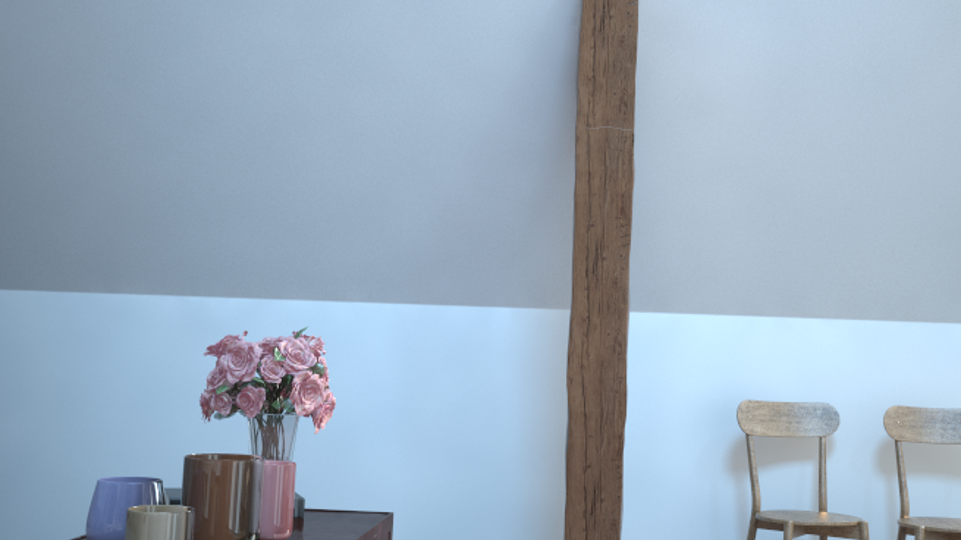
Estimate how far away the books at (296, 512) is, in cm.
245.2
